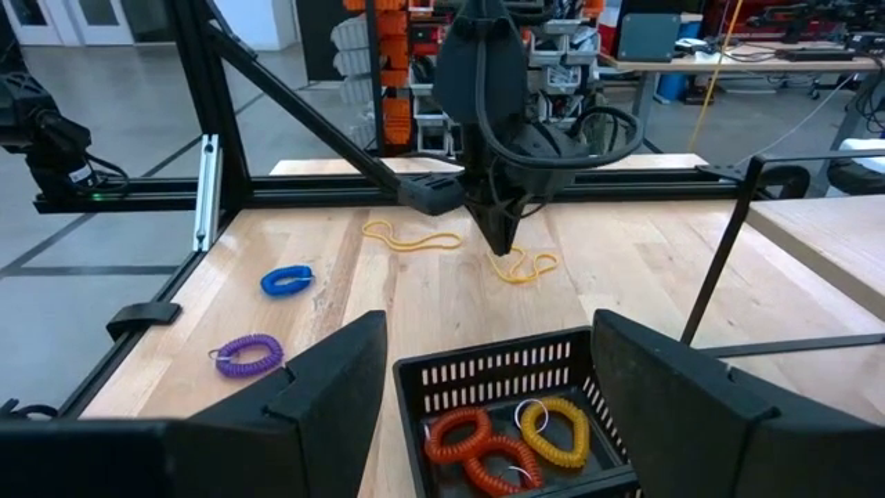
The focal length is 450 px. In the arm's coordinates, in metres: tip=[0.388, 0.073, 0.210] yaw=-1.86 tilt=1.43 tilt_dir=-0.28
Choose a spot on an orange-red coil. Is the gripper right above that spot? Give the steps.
Orange-red coil: at (447, 454)
Going straight down, the gripper lands: below the picture
Offset right in the picture ≈ -0.016 m
Offset up in the picture ≈ 0.103 m
Picture right, in the arm's axes = (cos(yaw), sin(yaw)) = (cos(-1.86), sin(-1.86)) = (-0.285, -0.958)
Picture up, in the arm's axes = (-sin(yaw), cos(yaw)) = (0.958, -0.285)
Move = offset right · picture right + offset up · picture up = -0.016 · (-0.285, -0.958) + 0.103 · (0.958, -0.285) = (0.103, -0.014) m
New position = tip + move = (0.388, 0.073) + (0.103, -0.014) = (0.491, 0.059) m
Distance to move = √(0.103² + (-0.014)²) = 0.104 m
Lined up (within 0.02 m)? 0.104 ≥ 0.02, so no
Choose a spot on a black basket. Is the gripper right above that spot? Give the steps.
Black basket: at (487, 375)
Going straight down, the gripper lands: below the picture
Offset right in the picture ≈ 0.015 m
Offset up in the picture ≈ 0.158 m
Picture right, in the arm's axes = (cos(yaw), sin(yaw)) = (cos(-1.86), sin(-1.86)) = (-0.285, -0.958)
Picture up, in the arm's axes = (-sin(yaw), cos(yaw)) = (0.958, -0.285)
Move = offset right · picture right + offset up · picture up = 0.015 · (-0.285, -0.958) + 0.158 · (0.958, -0.285) = (0.147, -0.059) m
New position = tip + move = (0.388, 0.073) + (0.147, -0.059) = (0.535, 0.014) m
Distance to move = √(0.147² + (-0.059)²) = 0.158 m
Lined up (within 0.02 m)? 0.158 ≥ 0.02, so no
